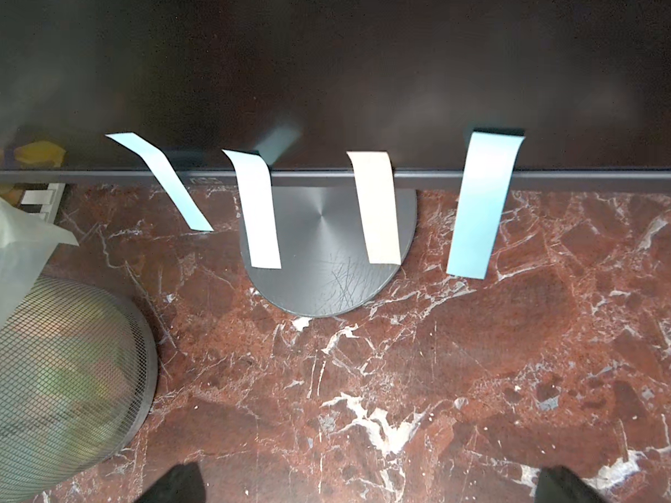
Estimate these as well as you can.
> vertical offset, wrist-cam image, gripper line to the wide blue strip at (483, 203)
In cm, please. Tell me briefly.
Roughly 3.7cm up.
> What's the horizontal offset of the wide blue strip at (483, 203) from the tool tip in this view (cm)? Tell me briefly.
Roughly 5.1cm to the right.
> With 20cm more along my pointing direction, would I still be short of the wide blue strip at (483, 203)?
No.
